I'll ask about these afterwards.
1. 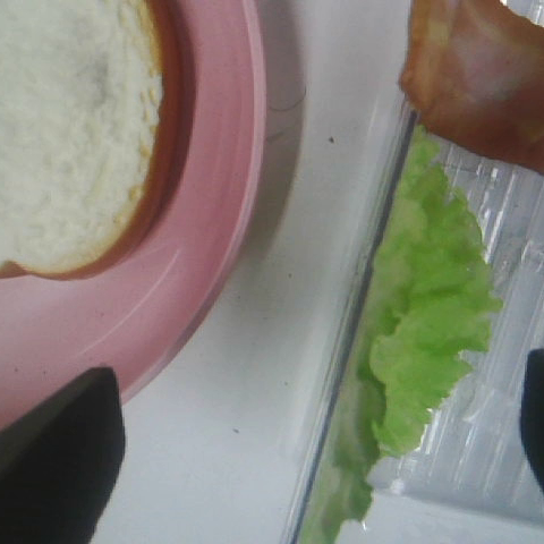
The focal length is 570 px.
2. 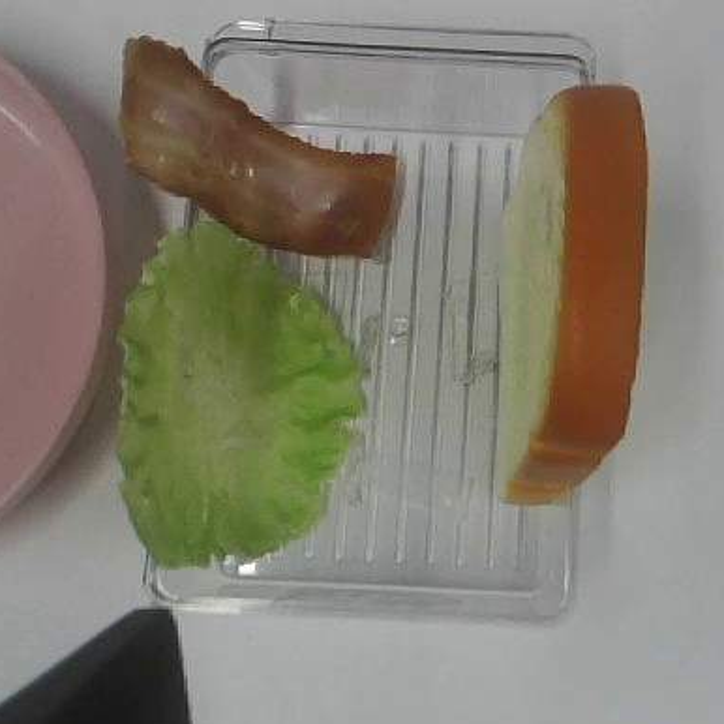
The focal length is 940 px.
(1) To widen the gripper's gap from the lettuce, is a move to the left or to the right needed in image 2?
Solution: right
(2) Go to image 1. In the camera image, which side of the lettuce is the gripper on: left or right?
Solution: left
